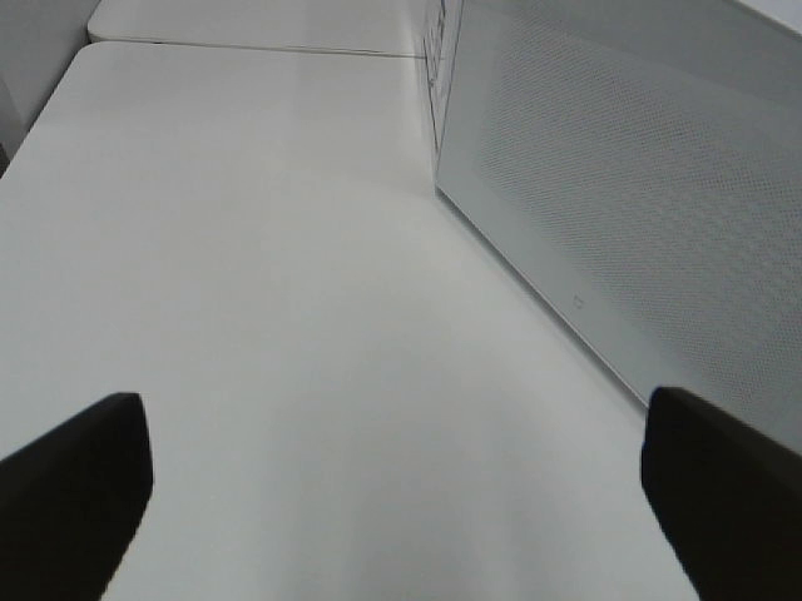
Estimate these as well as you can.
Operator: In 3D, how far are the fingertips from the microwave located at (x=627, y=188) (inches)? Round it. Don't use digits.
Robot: ten inches
